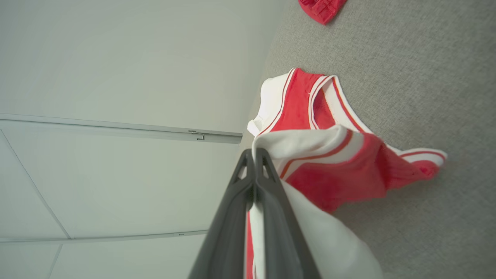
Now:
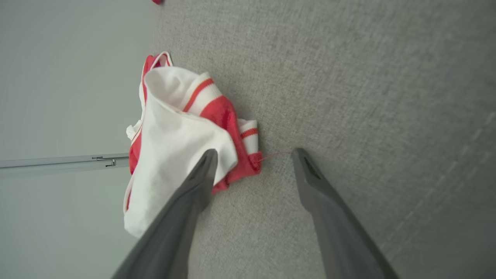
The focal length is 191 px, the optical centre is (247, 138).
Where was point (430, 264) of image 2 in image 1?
out of view
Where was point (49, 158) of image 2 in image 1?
[158, 129]
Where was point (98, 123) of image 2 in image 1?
[198, 107]
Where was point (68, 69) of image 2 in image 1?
[185, 60]
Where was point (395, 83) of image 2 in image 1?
out of view
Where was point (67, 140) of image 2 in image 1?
[173, 117]
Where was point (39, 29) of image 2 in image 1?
[170, 25]
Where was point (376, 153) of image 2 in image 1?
out of view
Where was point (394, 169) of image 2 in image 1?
out of view
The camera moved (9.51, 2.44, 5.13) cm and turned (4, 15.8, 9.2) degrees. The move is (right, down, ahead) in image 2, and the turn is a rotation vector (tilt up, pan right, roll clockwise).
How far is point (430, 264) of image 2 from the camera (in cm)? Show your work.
Same point in image 1: out of view, so can't triangulate
Depth: about 6.9 cm
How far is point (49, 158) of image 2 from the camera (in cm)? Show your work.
Same point in image 1: (158, 129)
Lens distortion: too large to triangulate
Depth: about 61.1 cm
